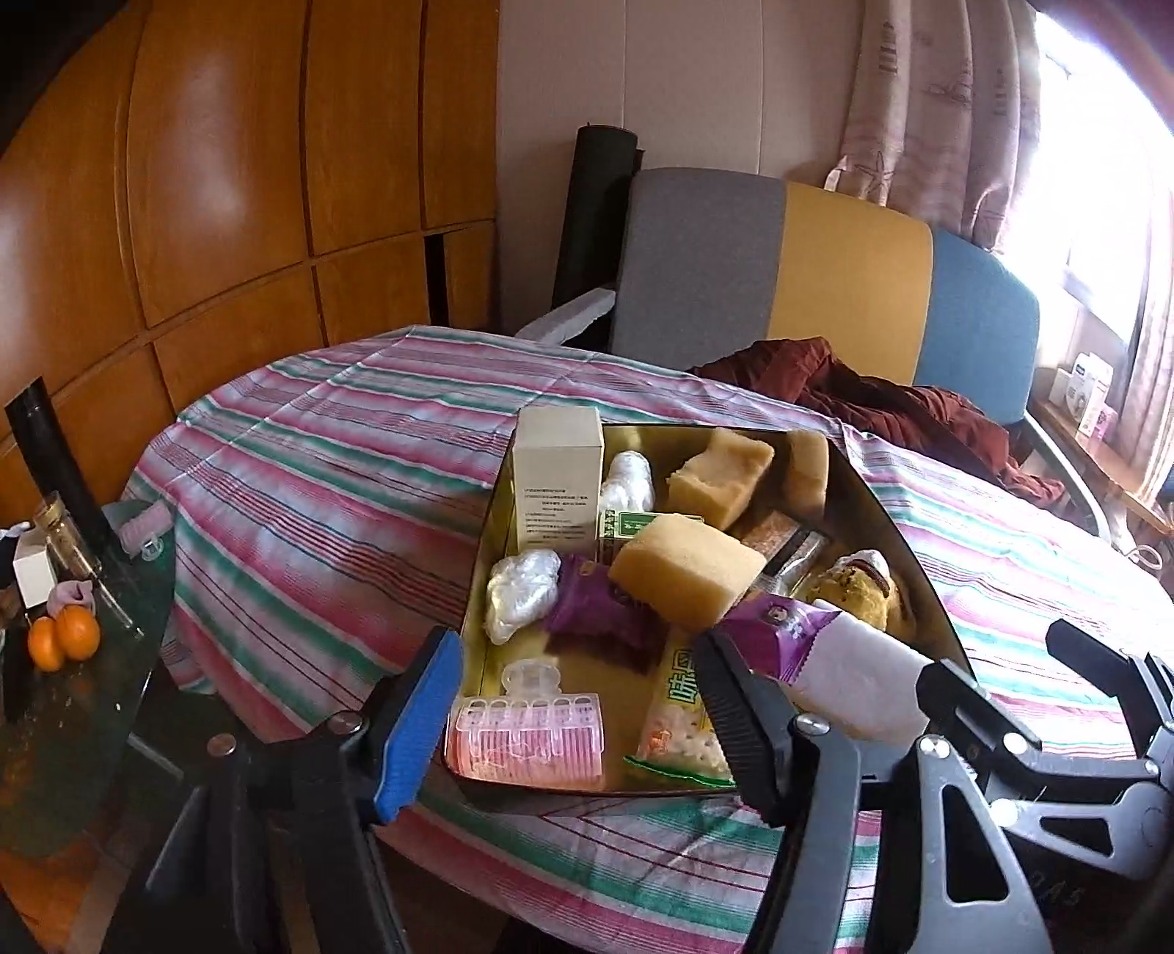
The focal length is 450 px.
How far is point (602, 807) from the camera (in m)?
0.163
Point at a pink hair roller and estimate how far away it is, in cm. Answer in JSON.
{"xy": [524, 740], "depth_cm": 17.4}
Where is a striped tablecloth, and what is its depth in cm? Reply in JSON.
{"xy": [330, 469], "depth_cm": 39.9}
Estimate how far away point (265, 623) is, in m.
0.255
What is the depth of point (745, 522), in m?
0.336
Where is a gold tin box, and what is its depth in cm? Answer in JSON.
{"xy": [498, 507], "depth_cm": 28.0}
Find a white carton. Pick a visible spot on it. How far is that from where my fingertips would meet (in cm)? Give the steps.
Where the fingertips would meet: pixel (576, 631), depth ≈ 13.1 cm
White carton: pixel (557, 478), depth ≈ 25.3 cm
Ahead = object depth − fingertip depth = 25.3 − 13.1 = 12.2 cm
Right of the fingertips ≈ -1.1 cm
Down from the fingertips ≈ -5.4 cm
Total distance = √(ahead² + right² + down²) = √(12.2² + (-1.1)² + (-5.4)²) = 13.4 cm
